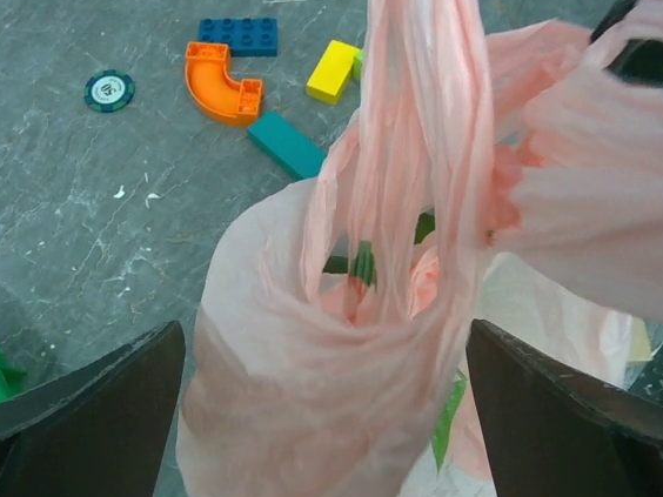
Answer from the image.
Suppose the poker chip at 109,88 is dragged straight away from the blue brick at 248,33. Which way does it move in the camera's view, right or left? left
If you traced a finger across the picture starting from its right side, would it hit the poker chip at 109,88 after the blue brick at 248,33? yes
